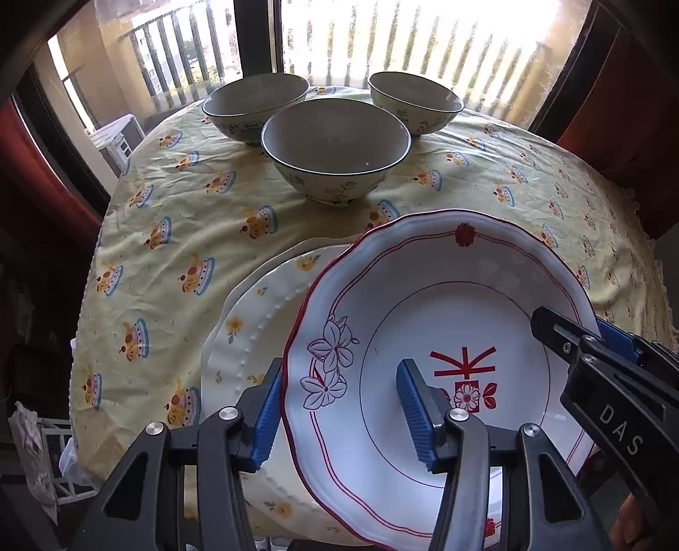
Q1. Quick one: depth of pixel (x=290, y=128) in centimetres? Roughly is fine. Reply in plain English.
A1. About 21cm from the camera.

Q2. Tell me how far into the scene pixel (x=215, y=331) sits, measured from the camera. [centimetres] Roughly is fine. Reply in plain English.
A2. Its depth is about 16cm.

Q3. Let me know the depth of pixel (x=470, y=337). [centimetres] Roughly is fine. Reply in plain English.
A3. The depth is 13cm.

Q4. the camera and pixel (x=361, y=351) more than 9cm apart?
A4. Yes

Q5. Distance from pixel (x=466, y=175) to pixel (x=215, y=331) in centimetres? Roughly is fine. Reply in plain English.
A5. Somewhere around 32cm.

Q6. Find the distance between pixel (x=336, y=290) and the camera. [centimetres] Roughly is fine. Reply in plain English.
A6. Its depth is about 11cm.

